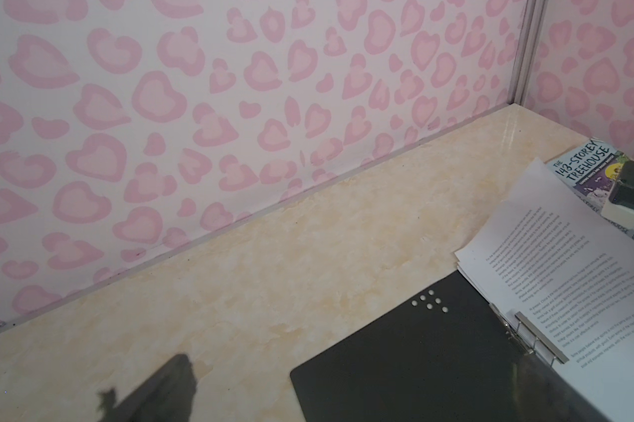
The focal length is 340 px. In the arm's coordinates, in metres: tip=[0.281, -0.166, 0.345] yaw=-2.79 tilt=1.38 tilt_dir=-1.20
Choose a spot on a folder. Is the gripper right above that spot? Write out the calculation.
Folder: pixel (403, 391)
Going straight down, the gripper lands: below the picture
Gap right in the picture ≈ 0.035 m
Gap up in the picture ≈ 0.129 m
Picture right, in the arm's axes = (cos(yaw), sin(yaw)) = (cos(-2.79), sin(-2.79)) = (-0.939, -0.344)
Picture up, in the arm's axes = (-sin(yaw), cos(yaw)) = (0.344, -0.939)
Move = gap right · picture right + gap up · picture up = 0.035 · (-0.939, -0.344) + 0.129 · (0.344, -0.939) = (0.012, -0.133) m
Target = tip + move = (0.281, -0.166) + (0.012, -0.133) = (0.293, -0.299) m
Distance to move = √(0.012² + (-0.133)²) = 0.134 m
Lined up (within 0.02 m)? 0.134 ≥ 0.02, so no
